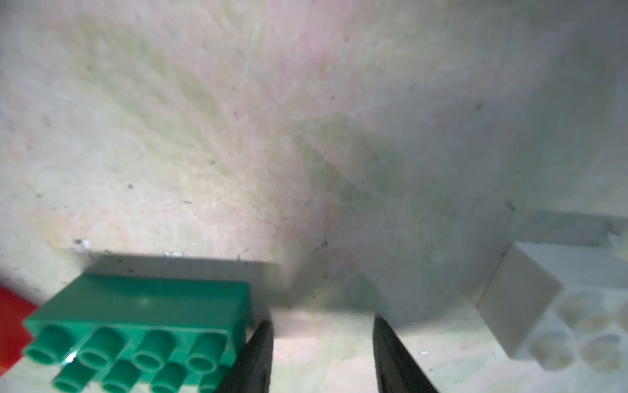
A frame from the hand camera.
Operator: Relative to the hand, does the white lego brick at pixel (552, 305) fall on the left or right?
Robot: right
Operator: Please say if the green rectangular brick at pixel (158, 332) is on the left or right of the tool.
Robot: left
